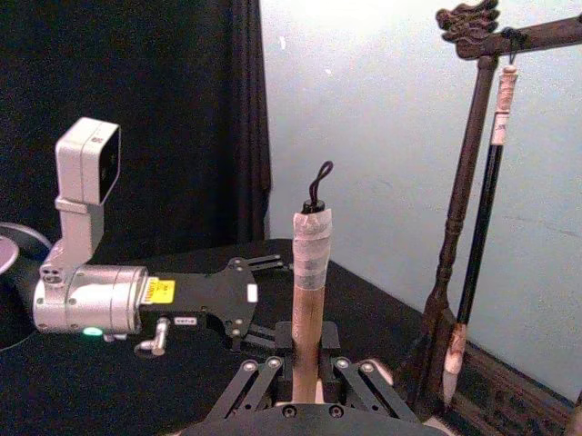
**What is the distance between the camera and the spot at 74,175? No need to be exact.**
8 inches.

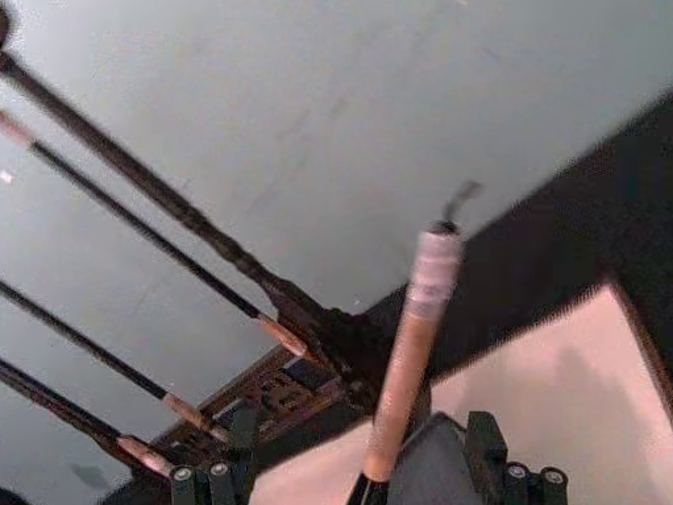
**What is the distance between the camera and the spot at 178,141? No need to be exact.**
18 inches.

